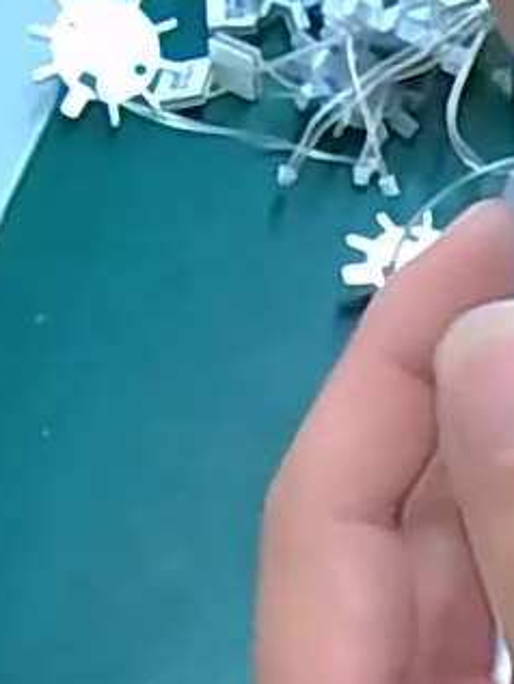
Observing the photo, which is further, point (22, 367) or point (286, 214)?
point (286, 214)

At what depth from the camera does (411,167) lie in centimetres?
34.4

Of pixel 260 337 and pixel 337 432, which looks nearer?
pixel 337 432

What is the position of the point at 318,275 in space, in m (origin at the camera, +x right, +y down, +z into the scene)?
(0.016, -0.017, 0.322)

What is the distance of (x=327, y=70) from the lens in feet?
1.133

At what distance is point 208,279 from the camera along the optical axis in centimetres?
32.4

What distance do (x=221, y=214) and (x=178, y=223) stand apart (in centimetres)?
1.2

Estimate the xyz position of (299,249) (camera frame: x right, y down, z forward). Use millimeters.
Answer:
(11, -24, 328)

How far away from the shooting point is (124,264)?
0.325m

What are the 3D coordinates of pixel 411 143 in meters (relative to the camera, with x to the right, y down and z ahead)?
(0.043, -0.055, 0.349)

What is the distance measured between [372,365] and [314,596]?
0.099 feet

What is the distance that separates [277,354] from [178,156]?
66 millimetres

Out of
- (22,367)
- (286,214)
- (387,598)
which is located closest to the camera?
(387,598)

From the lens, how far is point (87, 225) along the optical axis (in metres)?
0.330

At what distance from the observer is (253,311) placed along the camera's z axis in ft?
1.043

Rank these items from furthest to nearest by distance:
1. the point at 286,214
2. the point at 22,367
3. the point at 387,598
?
the point at 286,214, the point at 22,367, the point at 387,598

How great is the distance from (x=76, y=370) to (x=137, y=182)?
0.061 meters

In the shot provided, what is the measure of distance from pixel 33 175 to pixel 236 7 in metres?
0.087

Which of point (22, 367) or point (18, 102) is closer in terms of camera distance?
point (22, 367)

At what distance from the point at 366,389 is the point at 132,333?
0.527ft

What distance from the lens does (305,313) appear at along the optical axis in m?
0.317

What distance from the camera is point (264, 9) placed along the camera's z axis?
0.366 m

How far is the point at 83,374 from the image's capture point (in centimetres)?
30.4
